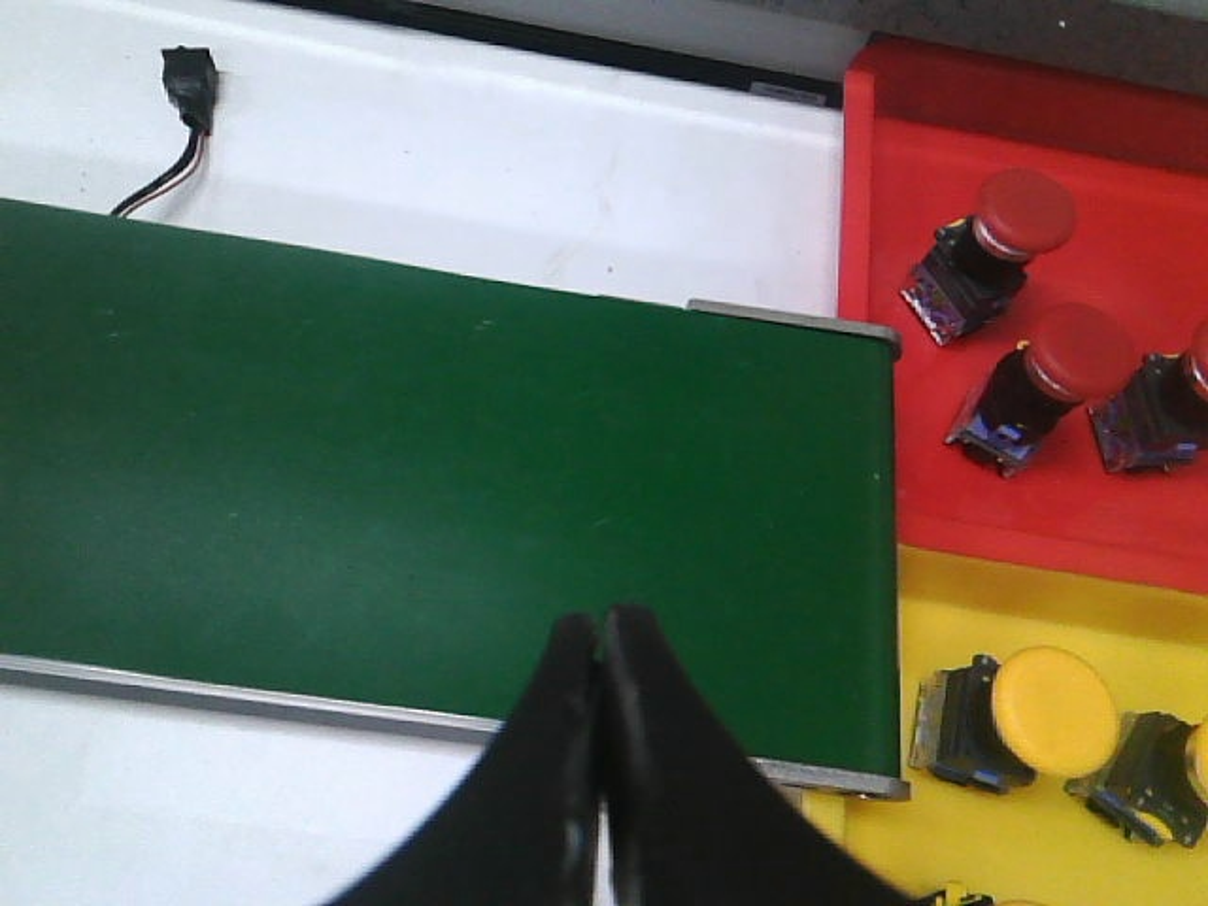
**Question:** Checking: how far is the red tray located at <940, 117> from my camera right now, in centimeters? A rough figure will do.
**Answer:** Around 46 cm

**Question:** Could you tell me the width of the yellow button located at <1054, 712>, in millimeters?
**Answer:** Around 37 mm

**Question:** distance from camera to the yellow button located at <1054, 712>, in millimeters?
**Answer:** Around 278 mm

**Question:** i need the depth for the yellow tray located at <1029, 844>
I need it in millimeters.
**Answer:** Around 335 mm

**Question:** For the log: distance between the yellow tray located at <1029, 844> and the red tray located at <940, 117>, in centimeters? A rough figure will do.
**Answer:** Around 33 cm

